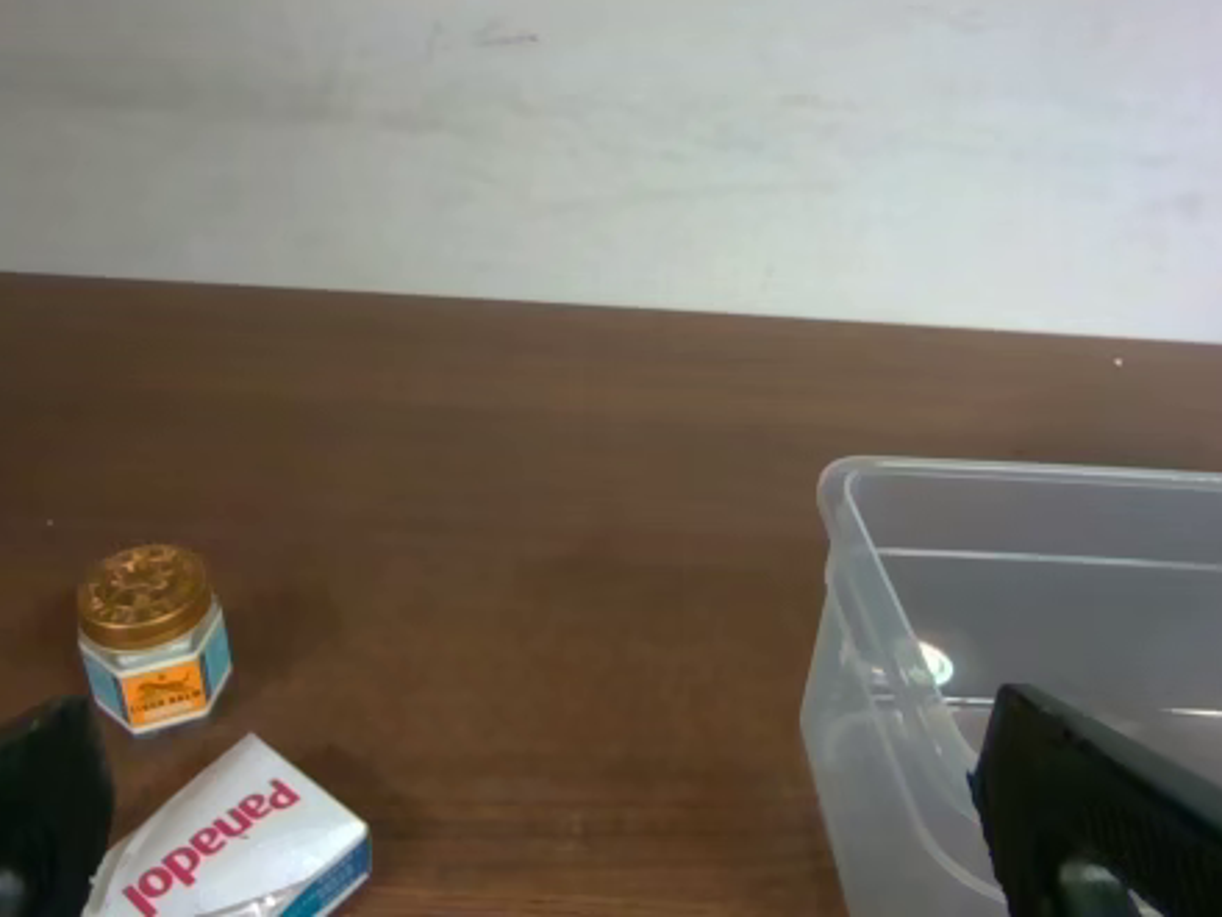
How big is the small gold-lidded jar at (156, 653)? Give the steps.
Actual size ≈ 5.7 cm
Endpoints: (128, 552), (176, 723)
Apparent size = sqrt((176 - 128)^2 + (723 - 552)^2) = 178 px
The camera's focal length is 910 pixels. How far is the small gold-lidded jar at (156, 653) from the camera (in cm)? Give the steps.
Depth = focal length * actual size / apparent size = 910 * 5.7 / 178 = 29.1 cm
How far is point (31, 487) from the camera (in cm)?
40.4
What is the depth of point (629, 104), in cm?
56.9
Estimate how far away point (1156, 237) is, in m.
0.608
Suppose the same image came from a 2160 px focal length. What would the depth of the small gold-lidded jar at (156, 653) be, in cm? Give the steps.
Depth = focal length * actual size / apparent size = 2160 * 5.7 / 178 = 69.2 cm
